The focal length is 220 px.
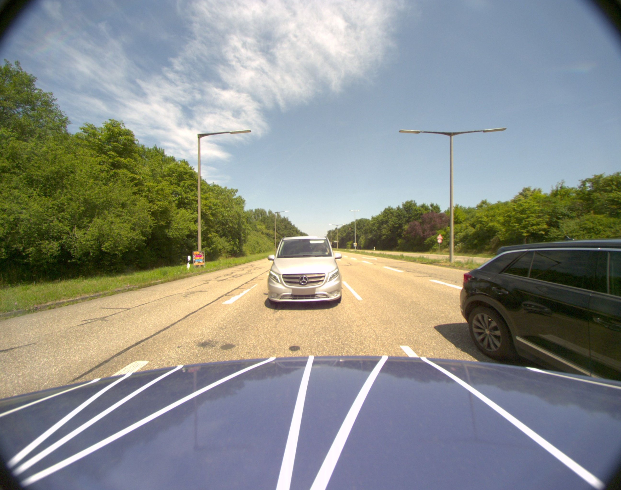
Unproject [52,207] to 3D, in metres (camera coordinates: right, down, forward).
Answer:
(-10.29, -1.59, 8.64)

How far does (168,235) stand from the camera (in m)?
15.4

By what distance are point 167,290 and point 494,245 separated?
118 feet

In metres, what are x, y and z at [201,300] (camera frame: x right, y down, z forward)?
(-3.55, 1.69, 7.01)

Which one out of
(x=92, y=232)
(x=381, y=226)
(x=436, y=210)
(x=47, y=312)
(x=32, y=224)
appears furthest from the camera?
(x=381, y=226)

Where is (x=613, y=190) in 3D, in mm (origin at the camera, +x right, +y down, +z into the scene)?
(28551, -5408, 20606)

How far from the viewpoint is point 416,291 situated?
24.8 ft

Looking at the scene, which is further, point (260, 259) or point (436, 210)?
point (436, 210)

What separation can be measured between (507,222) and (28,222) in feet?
139

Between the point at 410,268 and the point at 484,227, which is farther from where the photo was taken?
the point at 484,227

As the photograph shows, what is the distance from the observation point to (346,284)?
910 cm

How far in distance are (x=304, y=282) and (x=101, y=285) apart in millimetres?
8803

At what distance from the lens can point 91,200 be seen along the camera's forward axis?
964cm

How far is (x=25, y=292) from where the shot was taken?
25.0 feet

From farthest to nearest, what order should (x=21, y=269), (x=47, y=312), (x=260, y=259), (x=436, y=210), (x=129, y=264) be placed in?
(x=436, y=210), (x=260, y=259), (x=129, y=264), (x=21, y=269), (x=47, y=312)

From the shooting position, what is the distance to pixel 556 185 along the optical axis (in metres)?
26.9

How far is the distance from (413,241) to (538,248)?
2702 centimetres

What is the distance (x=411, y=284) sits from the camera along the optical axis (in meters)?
8.80

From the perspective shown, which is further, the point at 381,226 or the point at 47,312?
the point at 381,226

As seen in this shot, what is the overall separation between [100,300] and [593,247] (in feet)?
111

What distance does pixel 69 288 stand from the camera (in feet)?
25.4

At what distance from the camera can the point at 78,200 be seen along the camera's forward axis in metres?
9.57

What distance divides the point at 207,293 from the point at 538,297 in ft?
27.8
